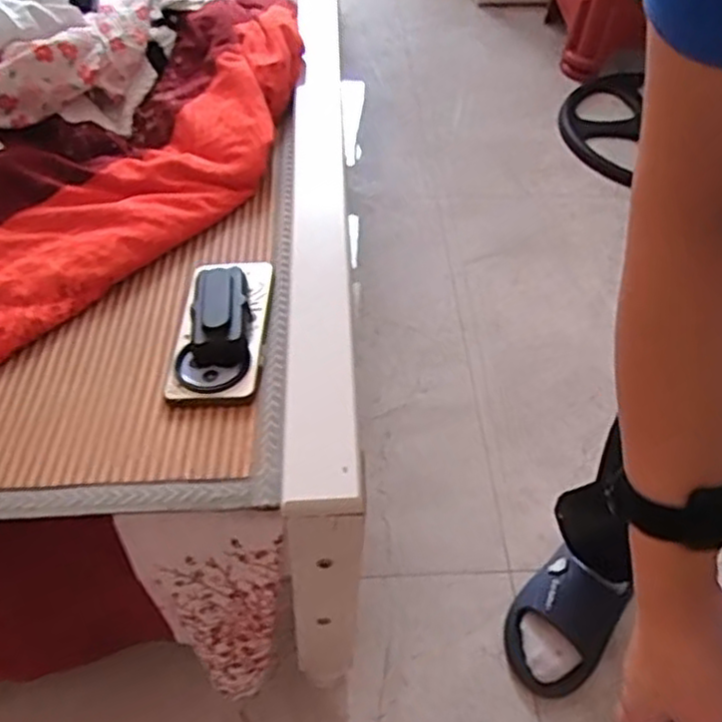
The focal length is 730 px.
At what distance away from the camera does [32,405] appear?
62.4cm

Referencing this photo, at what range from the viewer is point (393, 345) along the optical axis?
122.8 cm

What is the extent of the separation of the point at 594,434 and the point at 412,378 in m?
0.293

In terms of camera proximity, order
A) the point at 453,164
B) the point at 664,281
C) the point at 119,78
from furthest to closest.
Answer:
the point at 453,164
the point at 119,78
the point at 664,281

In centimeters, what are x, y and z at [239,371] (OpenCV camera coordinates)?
(-10.3, 0.9, 62.6)

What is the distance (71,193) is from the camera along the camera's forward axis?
75.6 centimetres

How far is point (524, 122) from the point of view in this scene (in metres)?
1.698

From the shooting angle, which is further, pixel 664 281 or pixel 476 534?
pixel 476 534

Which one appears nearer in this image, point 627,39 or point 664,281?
point 664,281

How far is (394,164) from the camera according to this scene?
158.5 centimetres

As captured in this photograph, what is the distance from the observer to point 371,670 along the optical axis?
88.1cm

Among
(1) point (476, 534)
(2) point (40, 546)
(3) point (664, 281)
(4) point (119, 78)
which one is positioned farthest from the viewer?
(1) point (476, 534)

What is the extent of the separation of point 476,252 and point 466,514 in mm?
553

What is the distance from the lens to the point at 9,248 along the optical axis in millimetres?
704

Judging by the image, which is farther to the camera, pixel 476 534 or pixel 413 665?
pixel 476 534

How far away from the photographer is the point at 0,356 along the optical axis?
0.651 metres

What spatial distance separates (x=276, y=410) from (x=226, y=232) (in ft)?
0.806

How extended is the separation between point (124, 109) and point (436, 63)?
1226 millimetres

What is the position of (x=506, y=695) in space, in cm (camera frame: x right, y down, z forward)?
(17.4, 40.1, 87.8)

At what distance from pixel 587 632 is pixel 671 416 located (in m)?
0.652

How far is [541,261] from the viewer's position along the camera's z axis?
54.52 inches

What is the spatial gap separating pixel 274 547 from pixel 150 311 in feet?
0.853

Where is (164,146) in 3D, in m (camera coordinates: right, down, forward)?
(-0.224, -0.244, 0.832)
